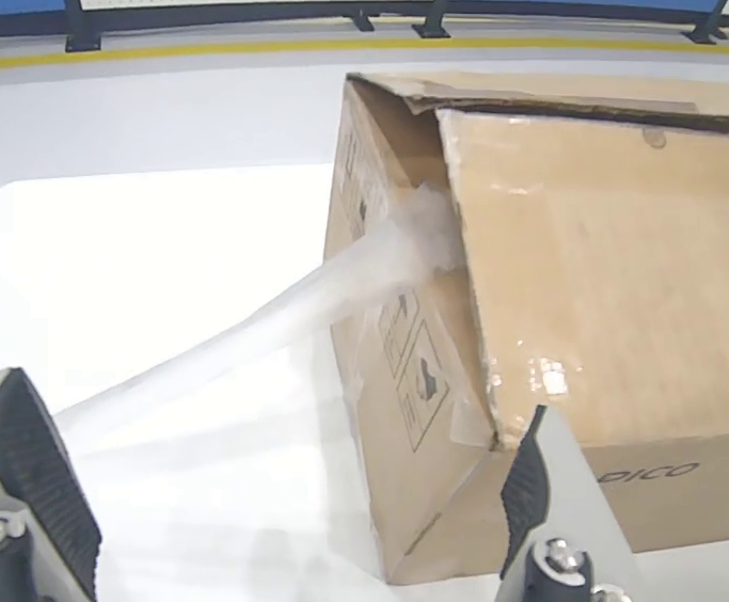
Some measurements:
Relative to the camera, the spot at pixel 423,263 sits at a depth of 20.1 centimetres.
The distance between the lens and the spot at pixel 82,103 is 173.8 centimetres.
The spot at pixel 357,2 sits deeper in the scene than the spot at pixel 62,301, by 192.3 centimetres.
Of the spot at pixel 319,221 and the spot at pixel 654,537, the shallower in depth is the spot at pixel 654,537.
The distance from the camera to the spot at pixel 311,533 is 27.9 centimetres.
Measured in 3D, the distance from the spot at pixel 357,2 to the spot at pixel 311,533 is 241.8 centimetres.
